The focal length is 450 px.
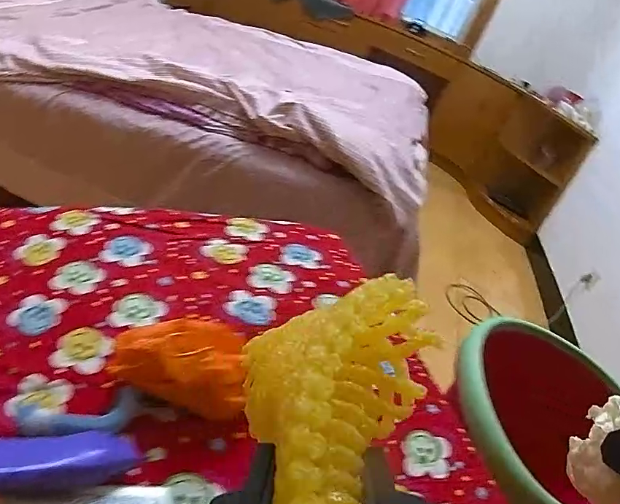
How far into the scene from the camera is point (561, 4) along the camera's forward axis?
8.645 feet

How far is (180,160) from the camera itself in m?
0.939

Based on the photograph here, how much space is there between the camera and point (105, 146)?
95.4 centimetres

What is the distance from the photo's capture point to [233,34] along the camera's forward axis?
189.3 cm

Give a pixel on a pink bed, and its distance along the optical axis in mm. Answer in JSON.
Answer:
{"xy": [157, 80], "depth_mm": 957}

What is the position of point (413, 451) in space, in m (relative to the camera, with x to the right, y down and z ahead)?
(0.069, 0.132, 0.272)

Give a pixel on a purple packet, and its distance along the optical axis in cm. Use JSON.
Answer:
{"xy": [55, 459], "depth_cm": 15.6}

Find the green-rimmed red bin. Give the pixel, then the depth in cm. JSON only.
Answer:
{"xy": [485, 423], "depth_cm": 30.4}

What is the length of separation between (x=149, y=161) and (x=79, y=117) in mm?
229

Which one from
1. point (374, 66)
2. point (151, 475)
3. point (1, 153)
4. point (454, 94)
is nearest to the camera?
point (151, 475)

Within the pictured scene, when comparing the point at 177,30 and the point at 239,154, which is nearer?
the point at 239,154

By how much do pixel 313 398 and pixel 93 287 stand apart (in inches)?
10.17

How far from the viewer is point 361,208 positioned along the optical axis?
907 mm

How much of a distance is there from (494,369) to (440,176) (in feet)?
8.727

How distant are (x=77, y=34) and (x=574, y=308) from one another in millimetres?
2176

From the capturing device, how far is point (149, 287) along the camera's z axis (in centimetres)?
32.6

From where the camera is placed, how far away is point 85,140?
3.147 ft

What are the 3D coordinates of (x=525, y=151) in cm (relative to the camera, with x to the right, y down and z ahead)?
(131.4, -67.9, 252.9)

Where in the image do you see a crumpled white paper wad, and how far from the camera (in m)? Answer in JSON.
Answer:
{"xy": [601, 471], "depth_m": 0.157}

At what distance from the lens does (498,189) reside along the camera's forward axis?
273.8 centimetres

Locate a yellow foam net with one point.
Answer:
(332, 416)

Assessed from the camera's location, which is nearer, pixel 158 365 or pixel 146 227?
pixel 158 365
